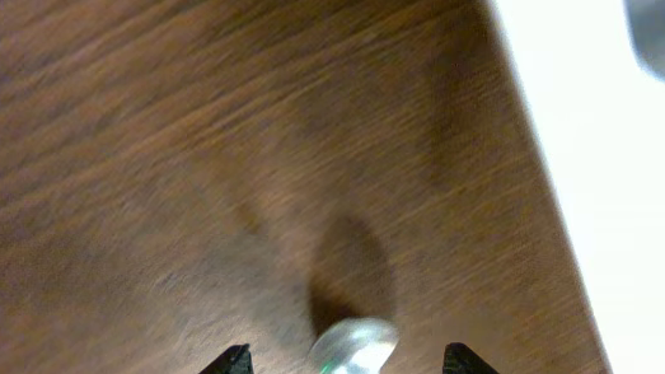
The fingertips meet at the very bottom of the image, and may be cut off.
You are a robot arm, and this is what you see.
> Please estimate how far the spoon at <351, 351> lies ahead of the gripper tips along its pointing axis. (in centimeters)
About 2.9 centimeters.
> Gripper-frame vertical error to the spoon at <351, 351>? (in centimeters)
2.4 centimeters down.
